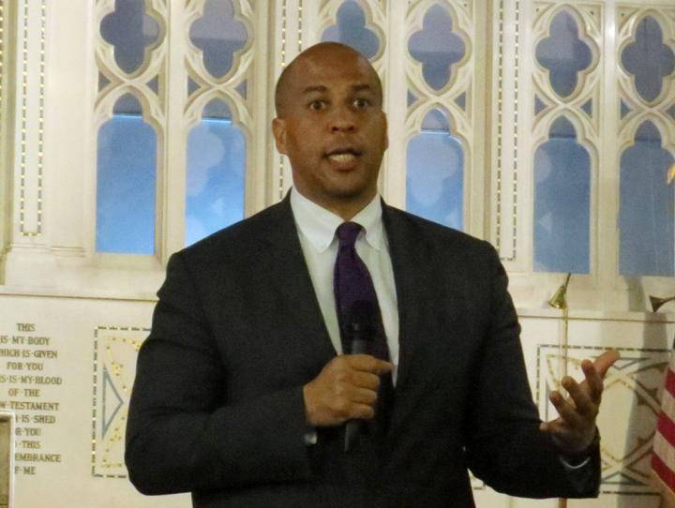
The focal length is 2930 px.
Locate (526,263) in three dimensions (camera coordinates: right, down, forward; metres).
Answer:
(0.91, 0.05, 14.20)

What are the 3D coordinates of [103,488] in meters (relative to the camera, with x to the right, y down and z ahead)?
(-1.00, 1.01, 12.57)

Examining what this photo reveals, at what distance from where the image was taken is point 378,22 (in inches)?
568

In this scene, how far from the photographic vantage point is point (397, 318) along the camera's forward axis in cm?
552

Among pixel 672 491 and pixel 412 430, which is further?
pixel 672 491

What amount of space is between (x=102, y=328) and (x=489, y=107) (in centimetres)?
269

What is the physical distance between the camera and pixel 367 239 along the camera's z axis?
5773mm

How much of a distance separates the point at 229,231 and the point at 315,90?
0.35m

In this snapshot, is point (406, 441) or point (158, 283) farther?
point (158, 283)

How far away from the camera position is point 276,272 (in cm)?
555

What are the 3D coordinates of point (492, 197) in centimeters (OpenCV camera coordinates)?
(76, -28, 1434)

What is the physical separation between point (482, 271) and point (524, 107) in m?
8.74

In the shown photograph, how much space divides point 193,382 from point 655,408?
27.6 feet

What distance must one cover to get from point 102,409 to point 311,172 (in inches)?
276

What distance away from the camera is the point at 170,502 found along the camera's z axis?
41.5 ft

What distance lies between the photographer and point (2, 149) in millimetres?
13570

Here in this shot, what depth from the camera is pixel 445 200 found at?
14820mm

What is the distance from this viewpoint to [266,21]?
46.9ft

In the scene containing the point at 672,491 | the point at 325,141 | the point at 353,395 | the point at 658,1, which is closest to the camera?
the point at 353,395

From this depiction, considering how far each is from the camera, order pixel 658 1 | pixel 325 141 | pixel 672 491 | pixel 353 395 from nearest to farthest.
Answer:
pixel 353 395 < pixel 325 141 < pixel 672 491 < pixel 658 1

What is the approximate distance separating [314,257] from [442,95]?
8.81 metres

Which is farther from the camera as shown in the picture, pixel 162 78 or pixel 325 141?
pixel 162 78

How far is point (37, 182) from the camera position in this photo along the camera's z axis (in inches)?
527
